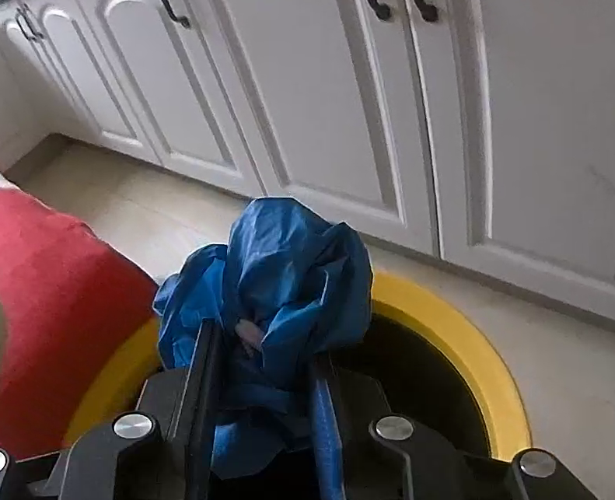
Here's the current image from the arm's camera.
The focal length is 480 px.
1. Need the farther of point (169, 4) and point (15, 272) from the camera.
point (169, 4)
2. For this image, determine the depth of point (109, 21). Use cm.
87.1 centimetres
3. What depth would a depth sensor at the camera report for point (495, 209)? Use cm.
64.4 centimetres
4. Point (146, 128) or point (228, 347), which one's closer?
point (228, 347)
5. depth from camera for point (80, 96)
Use cm.
126.1 centimetres
6. Say how far point (15, 272) is from point (146, 128). Use cm.
92.8 centimetres
